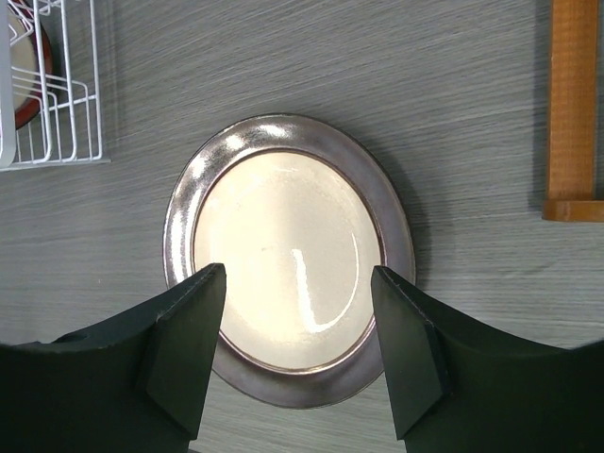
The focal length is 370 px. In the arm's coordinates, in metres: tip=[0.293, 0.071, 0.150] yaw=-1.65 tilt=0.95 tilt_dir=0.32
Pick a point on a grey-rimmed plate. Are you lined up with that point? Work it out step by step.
Grey-rimmed plate: at (326, 386)
Where the gripper would land, going straight down: (380, 248)
Error right in the image ≈ -0.038 m
Error up in the image ≈ -0.102 m
Image right, in the arm's axes = (cos(yaw), sin(yaw)) = (cos(-1.65), sin(-1.65)) = (-0.079, -0.997)
Image up, in the arm's axes = (-sin(yaw), cos(yaw)) = (0.997, -0.079)
Move = error right × image right + error up × image up = -0.038 × (-0.079, -0.997) + (-0.102) × (0.997, -0.079) = (-0.099, 0.046) m
Target = tip + move = (0.293, 0.071) + (-0.099, 0.046) = (0.194, 0.117) m
Length of the move = √((-0.099)² + 0.046²) = 0.109 m
Lined up (within 0.02 m)? 0.109 ≥ 0.02, so no
